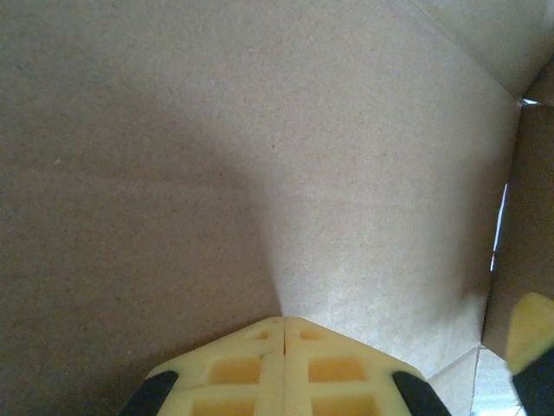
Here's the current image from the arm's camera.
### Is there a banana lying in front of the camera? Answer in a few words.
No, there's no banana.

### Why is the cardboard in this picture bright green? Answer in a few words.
It isn't green; it's brown.

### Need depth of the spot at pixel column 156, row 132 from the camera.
The spot at pixel column 156, row 132 is at a depth of 2.5 inches.

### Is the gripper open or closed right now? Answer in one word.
Closed

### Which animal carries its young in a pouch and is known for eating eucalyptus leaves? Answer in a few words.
The koala

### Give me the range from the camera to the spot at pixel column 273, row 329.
In this image, the depth of the spot at pixel column 273, row 329 is roughly 3.2 inches.

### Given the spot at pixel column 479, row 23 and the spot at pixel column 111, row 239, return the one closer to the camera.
Of the spot at pixel column 479, row 23 and the spot at pixel column 111, row 239, nearest the camera position is the spot at pixel column 111, row 239.

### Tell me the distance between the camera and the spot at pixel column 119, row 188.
Looking through the camera, the spot at pixel column 119, row 188 is about 2.4 inches away.

